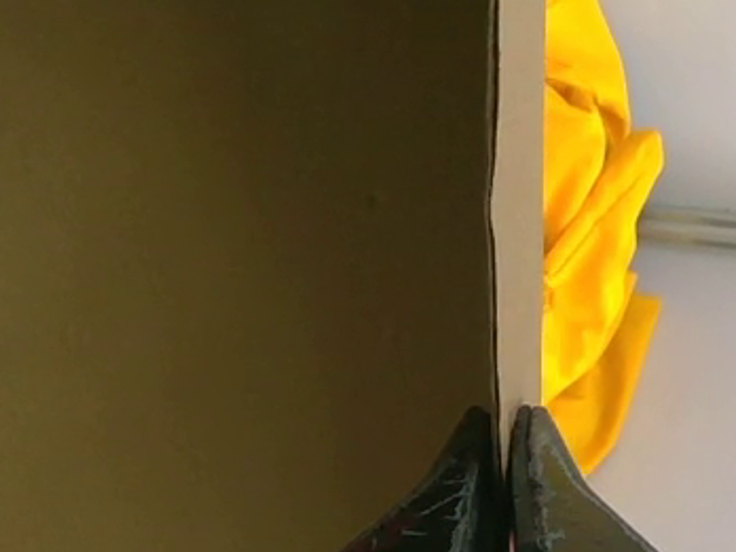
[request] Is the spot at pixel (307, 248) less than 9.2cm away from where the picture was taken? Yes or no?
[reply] No.
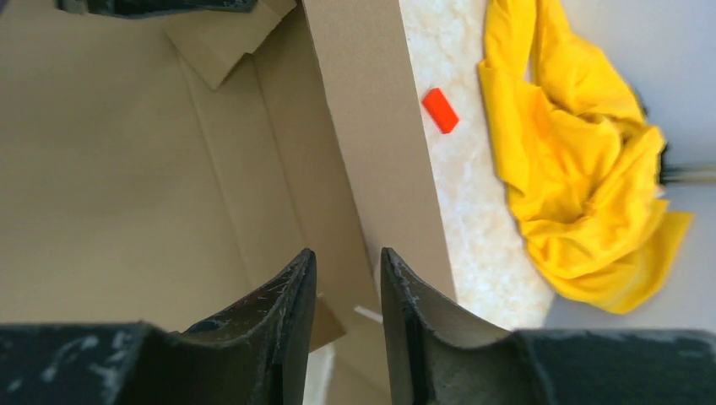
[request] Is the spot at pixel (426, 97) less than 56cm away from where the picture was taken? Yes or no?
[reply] Yes.
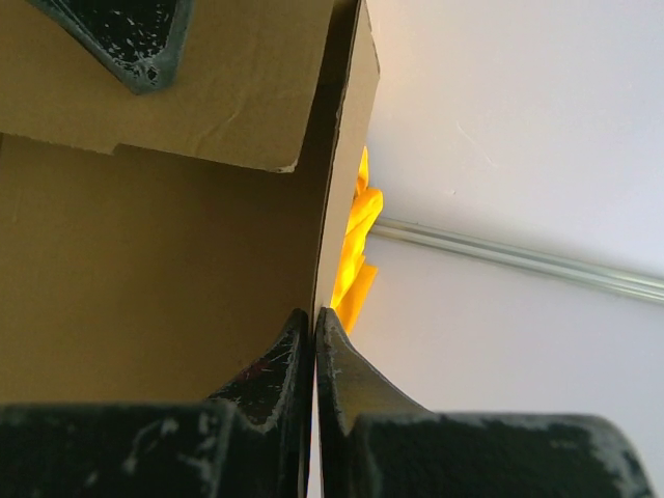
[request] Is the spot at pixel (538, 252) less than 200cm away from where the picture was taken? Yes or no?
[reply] Yes.
